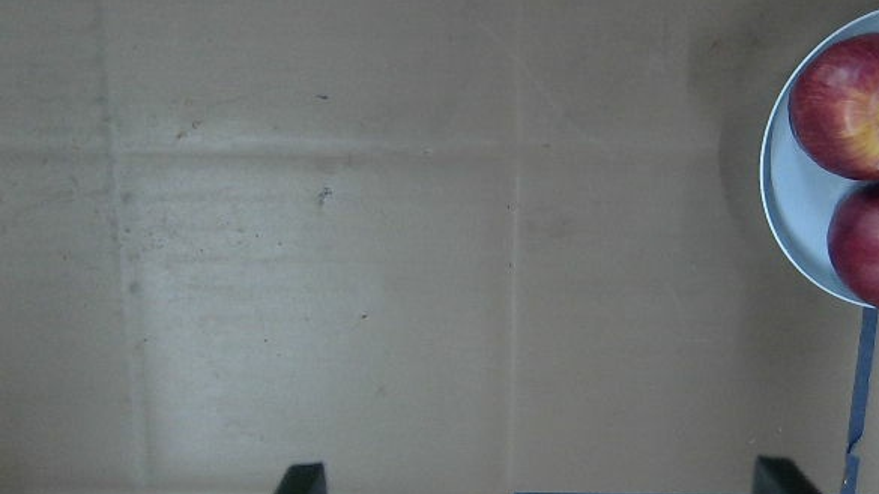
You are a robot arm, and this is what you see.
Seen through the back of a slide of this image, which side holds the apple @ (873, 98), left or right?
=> left
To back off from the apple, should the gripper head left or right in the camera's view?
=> left
